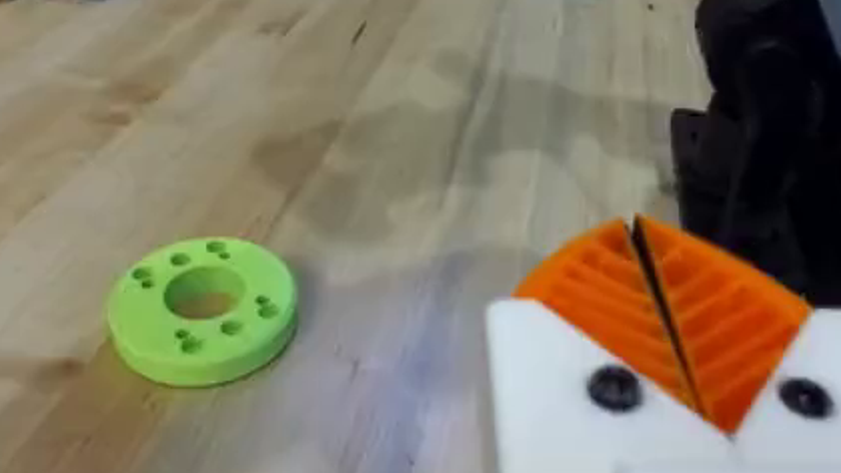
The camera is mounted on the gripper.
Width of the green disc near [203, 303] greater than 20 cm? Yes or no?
no

